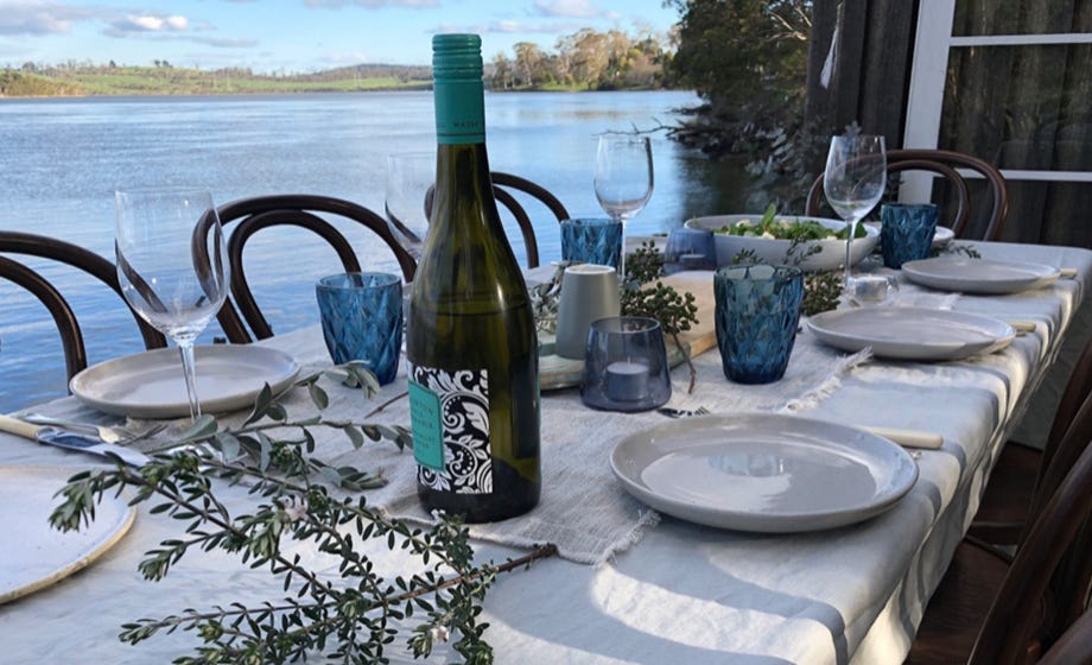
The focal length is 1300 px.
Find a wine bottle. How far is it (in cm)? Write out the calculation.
Position in the image: (470, 320)
Edges: (456, 35), (481, 519)
Apparent size = sqrt((481 - 456)^2 + (519 - 35)^2) = 485 px
True size ≈ 32.8 cm
Depth = focal length * true size / apparent size = 1300 * 32.8 / 485 = 87.9 cm
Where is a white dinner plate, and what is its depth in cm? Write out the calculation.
Position in the image: (764, 473)
Edges: (610, 463), (916, 477)
Apparent size = sqrt((916 - 610)^2 + (477 - 463)^2) = 306 px
True size ≈ 22.2 cm
Depth = focal length * true size / apparent size = 1300 * 22.2 / 306 = 94.3 cm
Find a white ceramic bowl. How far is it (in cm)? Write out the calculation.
Position in the image: (780, 247)
Edges: (687, 226), (875, 247)
Apparent size = sqrt((875 - 687)^2 + (247 - 226)^2) = 189 px
True size ≈ 24.7 cm
Depth = focal length * true size / apparent size = 1300 * 24.7 / 189 = 169.9 cm
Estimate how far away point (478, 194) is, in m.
0.905
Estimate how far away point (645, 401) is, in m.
1.090
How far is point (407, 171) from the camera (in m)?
1.250
